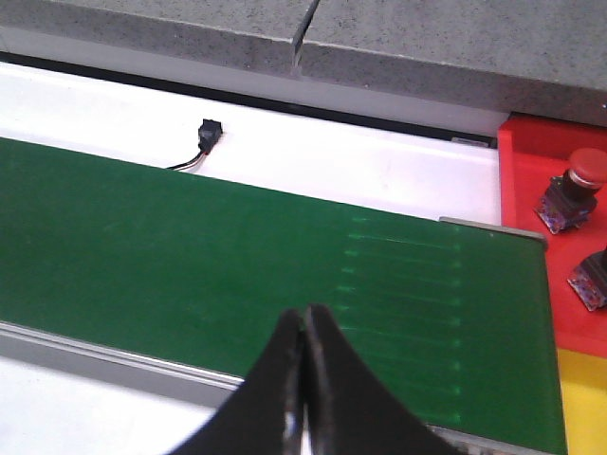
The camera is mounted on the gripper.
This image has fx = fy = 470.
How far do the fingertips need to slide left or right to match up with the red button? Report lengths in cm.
Right: 22.9 centimeters
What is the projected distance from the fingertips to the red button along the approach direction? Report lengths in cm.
27.8 centimeters
